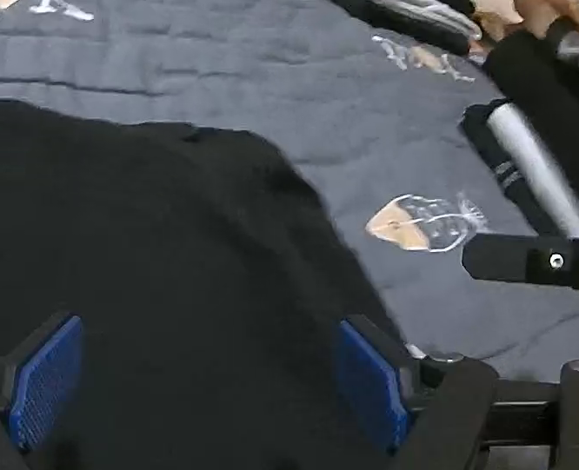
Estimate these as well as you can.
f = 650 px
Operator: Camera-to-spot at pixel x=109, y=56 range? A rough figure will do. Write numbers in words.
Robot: forty-four centimetres
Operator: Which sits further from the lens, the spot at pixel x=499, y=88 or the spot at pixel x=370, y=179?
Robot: the spot at pixel x=499, y=88
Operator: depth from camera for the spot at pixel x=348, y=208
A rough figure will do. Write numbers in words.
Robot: forty-five centimetres
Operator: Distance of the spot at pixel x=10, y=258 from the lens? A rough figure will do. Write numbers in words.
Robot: twenty-three centimetres
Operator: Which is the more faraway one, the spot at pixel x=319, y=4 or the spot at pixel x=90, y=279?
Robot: the spot at pixel x=319, y=4
